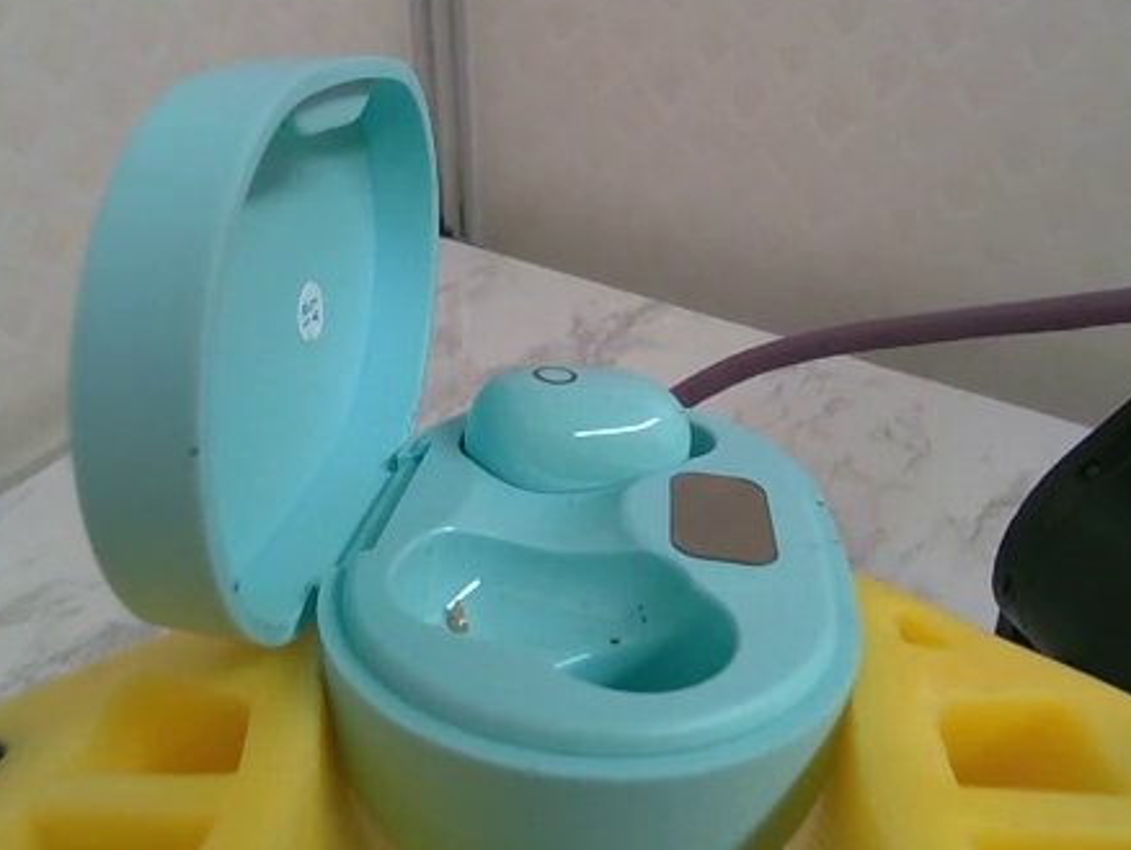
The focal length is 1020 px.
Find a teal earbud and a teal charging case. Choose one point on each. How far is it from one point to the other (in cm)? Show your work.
Teal earbud: pixel (553, 430), depth ≈ 8.9 cm
Teal charging case: pixel (577, 592), depth ≈ 7.6 cm
Difference in the image plane ≈ 1.1 cm
Depth difference = 8.9 − 7.6 = 1.3 cm
Total distance = √(difference in the image plane² + depth difference²) = √(1.1² + 1.3²) = 1.7 cm
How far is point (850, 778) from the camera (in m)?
0.062
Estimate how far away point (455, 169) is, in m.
0.947
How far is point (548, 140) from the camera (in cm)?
89.6
